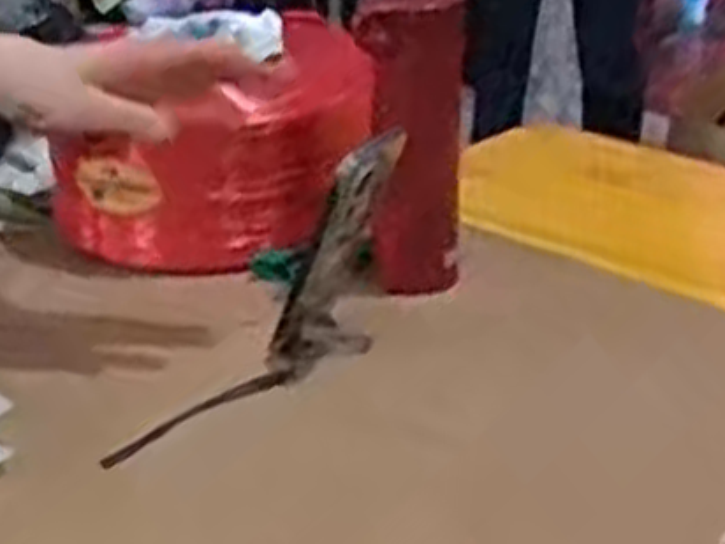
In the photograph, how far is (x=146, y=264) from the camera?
1.011m

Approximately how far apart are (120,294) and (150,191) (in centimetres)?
8.7

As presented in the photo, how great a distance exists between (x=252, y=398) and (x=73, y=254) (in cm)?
23.6

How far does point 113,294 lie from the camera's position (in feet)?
3.245

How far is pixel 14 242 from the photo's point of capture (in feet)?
3.345

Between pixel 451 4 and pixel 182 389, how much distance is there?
0.305m

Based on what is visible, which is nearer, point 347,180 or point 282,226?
point 347,180

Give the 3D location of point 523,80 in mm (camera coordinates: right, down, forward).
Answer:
(215, -256, 1824)

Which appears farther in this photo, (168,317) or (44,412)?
(168,317)

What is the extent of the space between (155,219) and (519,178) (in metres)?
0.338

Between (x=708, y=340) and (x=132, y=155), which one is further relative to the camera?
(x=132, y=155)

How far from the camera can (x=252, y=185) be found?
1025 millimetres

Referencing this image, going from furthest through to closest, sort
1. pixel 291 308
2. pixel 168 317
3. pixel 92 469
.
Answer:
pixel 168 317 → pixel 291 308 → pixel 92 469

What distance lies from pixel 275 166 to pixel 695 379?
367 mm

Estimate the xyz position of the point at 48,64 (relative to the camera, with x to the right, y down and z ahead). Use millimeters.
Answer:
(-188, -124, 818)

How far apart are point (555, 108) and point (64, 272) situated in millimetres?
960

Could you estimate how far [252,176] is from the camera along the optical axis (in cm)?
102.4

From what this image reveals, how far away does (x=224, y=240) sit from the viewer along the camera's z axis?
1021mm

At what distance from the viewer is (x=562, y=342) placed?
2.869ft

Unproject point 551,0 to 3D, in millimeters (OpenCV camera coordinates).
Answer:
(238, -341, 1724)

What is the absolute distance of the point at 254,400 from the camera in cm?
85.2

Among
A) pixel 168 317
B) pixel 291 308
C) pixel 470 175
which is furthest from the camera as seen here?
pixel 470 175

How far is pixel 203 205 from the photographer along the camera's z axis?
1009mm
